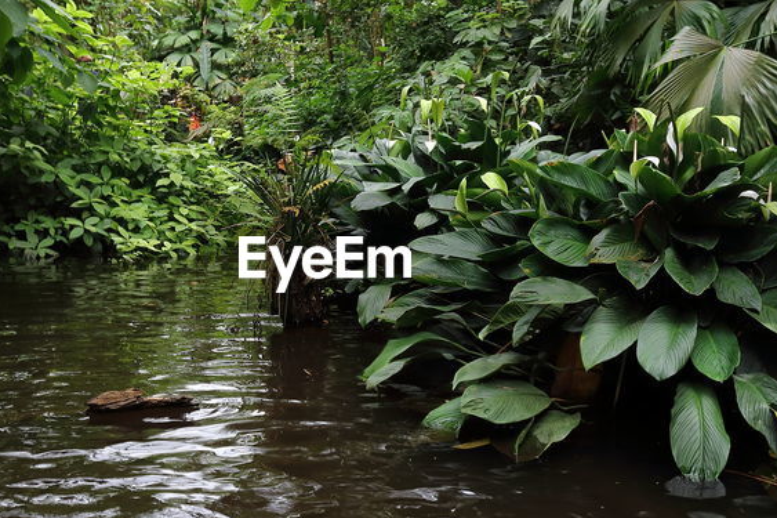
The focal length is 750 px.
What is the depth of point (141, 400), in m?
2.631
